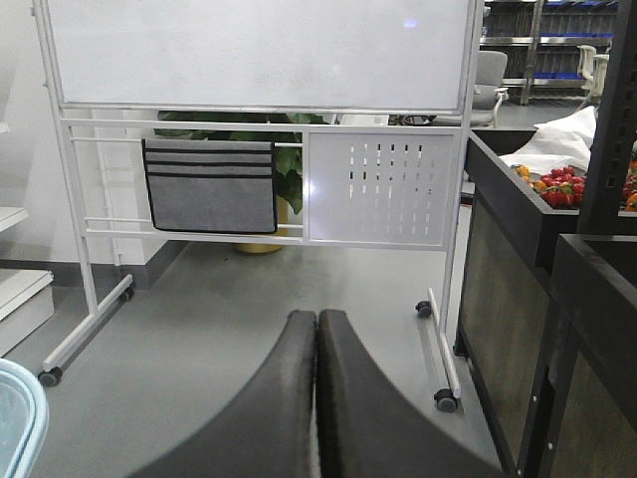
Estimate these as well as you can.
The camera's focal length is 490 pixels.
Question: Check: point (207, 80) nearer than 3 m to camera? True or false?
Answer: True.

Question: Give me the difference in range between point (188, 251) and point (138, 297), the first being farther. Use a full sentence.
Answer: Point (188, 251) is more remote from the camera than point (138, 297) by 0.41 m.

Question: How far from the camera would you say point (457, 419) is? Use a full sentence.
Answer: The range from the camera to point (457, 419) is 1.39 m.

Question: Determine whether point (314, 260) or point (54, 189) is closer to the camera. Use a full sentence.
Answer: Comparing how far point (314, 260) and point (54, 189) are from the camera, the nearer is point (54, 189).

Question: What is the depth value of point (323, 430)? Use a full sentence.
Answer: Point (323, 430) lies at roughly 0.09 m from the camera.

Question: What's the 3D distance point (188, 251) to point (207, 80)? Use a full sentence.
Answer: Measured in 3D, the distance from point (188, 251) to point (207, 80) is 1.23 m.

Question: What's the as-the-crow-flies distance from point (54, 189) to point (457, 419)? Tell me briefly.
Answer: Straight-line distance, point (54, 189) to point (457, 419): 1.68 m.

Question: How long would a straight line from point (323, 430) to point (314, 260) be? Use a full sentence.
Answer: Taking depth into account, point (323, 430) and point (314, 260) are 2.27 m apart.

